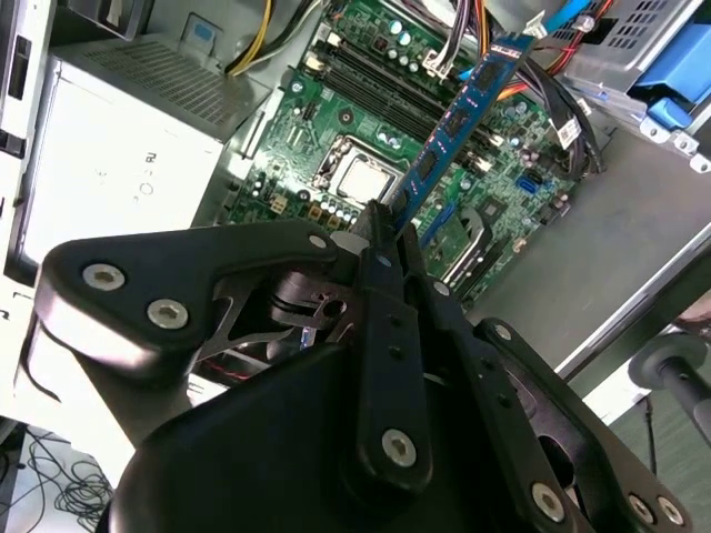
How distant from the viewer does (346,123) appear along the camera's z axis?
0.342 metres

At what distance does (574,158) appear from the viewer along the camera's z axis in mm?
296

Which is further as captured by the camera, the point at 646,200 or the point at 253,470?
the point at 646,200

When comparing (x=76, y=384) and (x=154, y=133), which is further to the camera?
(x=154, y=133)

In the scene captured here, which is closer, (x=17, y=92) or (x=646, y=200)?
(x=17, y=92)

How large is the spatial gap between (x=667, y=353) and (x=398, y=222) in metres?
0.467

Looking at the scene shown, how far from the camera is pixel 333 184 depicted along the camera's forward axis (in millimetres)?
362

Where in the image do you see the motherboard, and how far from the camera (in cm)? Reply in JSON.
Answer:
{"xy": [367, 123], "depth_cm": 34.3}

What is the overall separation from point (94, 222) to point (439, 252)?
0.238 meters

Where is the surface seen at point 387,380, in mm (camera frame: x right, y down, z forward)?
(6, 21, 78)

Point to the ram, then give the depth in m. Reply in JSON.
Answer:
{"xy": [466, 102], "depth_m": 0.150}

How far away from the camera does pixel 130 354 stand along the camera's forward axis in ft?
0.223

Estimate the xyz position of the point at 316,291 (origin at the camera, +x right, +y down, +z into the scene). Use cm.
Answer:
(-1.0, 0.7, 11.5)

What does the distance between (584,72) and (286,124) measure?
8.19 inches

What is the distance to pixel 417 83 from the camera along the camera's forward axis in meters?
0.321

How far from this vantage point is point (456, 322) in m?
0.117

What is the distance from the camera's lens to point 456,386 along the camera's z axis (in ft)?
0.305

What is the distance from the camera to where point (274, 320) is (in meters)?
0.111

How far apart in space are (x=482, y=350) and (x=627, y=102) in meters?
0.188
